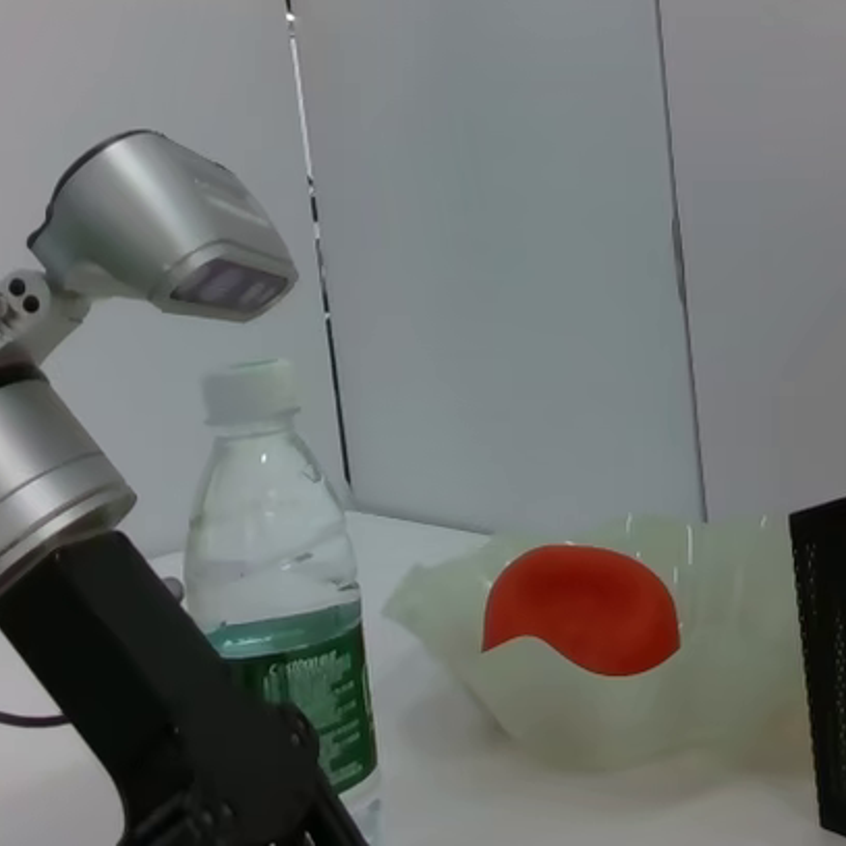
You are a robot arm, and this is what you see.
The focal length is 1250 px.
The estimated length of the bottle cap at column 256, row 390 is 3.0 cm.
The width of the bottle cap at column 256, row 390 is 2.1 cm.
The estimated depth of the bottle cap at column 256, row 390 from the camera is 43.0 cm.
